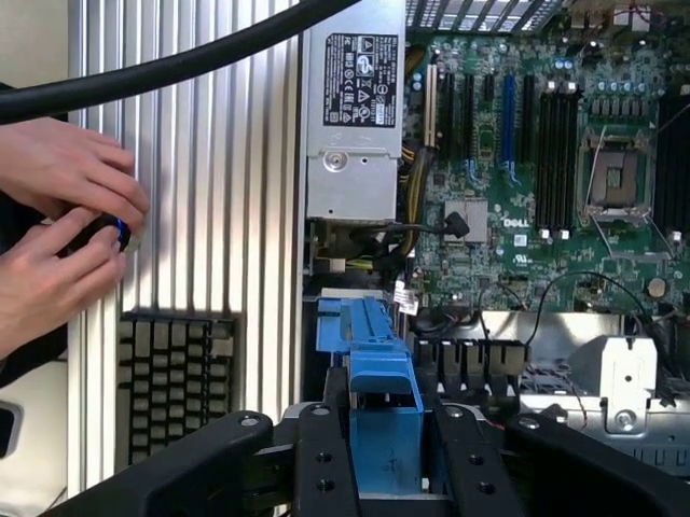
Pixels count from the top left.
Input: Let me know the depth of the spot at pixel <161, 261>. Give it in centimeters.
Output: About 47.3 cm.
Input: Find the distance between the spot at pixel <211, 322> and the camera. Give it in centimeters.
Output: I'd estimate 45.2 cm.
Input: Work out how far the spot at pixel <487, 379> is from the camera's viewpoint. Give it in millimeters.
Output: Its depth is about 376 mm.
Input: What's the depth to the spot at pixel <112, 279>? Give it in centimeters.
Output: The spot at pixel <112, 279> sits about 40.9 cm away.
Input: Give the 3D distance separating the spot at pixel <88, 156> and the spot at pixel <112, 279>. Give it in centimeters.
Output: approx 12.0 cm
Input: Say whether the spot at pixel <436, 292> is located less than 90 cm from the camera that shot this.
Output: Yes.
